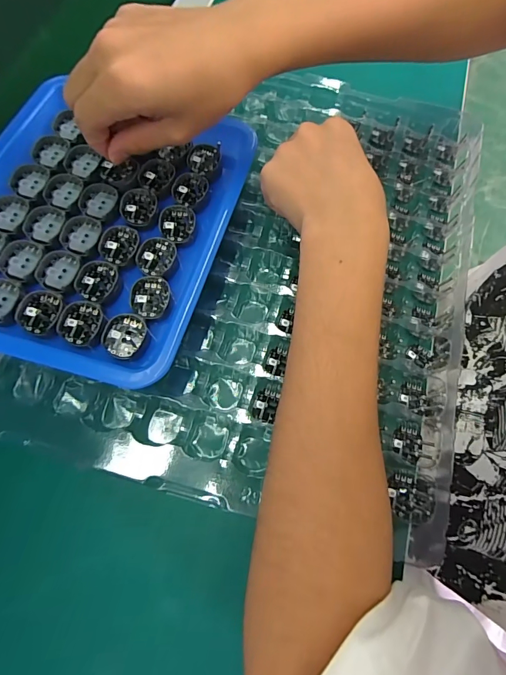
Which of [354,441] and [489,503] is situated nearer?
[354,441]

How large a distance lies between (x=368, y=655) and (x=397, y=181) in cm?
31.8

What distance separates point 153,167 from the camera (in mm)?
284

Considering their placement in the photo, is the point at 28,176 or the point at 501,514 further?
the point at 28,176

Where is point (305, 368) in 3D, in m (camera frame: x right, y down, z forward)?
(0.027, 0.015, 0.190)

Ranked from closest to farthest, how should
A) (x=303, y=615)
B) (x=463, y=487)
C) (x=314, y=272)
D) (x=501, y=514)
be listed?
(x=303, y=615) → (x=314, y=272) → (x=501, y=514) → (x=463, y=487)

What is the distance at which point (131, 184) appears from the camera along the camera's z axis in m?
0.278

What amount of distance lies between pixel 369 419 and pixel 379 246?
0.092 m

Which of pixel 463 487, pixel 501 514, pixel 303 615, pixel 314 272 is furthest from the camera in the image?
pixel 463 487

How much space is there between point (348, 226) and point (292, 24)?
0.122m

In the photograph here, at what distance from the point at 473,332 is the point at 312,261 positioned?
0.533 ft

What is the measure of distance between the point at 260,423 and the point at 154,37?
0.234 metres

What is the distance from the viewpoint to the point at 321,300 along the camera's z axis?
19.5cm

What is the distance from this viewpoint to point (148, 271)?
25.8 cm

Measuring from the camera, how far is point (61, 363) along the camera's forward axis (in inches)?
8.90

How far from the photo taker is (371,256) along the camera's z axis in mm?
196

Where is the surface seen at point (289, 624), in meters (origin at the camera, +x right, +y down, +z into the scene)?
(0.016, 0.117, 0.161)

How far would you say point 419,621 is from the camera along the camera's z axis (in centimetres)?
15.6

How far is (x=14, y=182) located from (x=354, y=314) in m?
0.261

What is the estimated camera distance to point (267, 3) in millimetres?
203

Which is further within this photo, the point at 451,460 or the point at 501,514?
the point at 451,460

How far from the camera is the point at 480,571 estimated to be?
0.210 meters

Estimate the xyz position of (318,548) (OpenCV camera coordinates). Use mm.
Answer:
(29, 88, 163)
